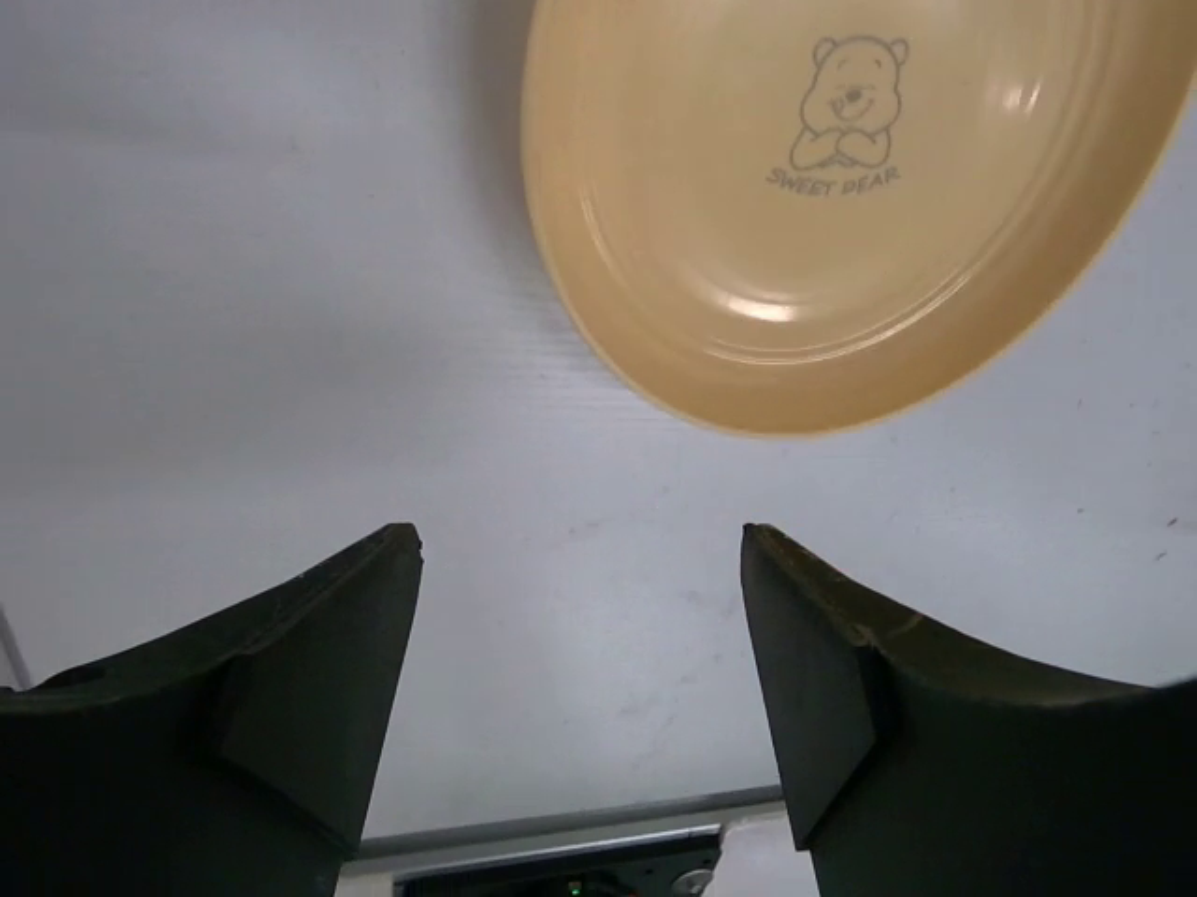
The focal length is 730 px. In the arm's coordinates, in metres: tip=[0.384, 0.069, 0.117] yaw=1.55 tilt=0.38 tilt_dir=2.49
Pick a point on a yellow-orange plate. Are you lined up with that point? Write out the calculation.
Yellow-orange plate: pixel (808, 206)
Going straight down, the gripper lands at: (510, 337)
Gap right in the image ≈ 0.094 m
Gap up in the image ≈ 0.036 m
Image right, in the arm's axes = (cos(yaw), sin(yaw)) = (cos(1.55), sin(1.55)) = (0.021, 1.000)
Image up, in the arm's axes = (-sin(yaw), cos(yaw)) = (-1.000, 0.021)
Move = gap right × image right + gap up × image up = 0.094 × (0.021, 1.000) + 0.036 × (-1.000, 0.021) = (-0.034, 0.095) m
Goal = tip + move = (0.384, 0.069) + (-0.034, 0.095) = (0.350, 0.164) m
Distance to move = √((-0.034)² + 0.095²) = 0.101 m
Lined up (within 0.02 m)? 0.101 ≥ 0.02, so no
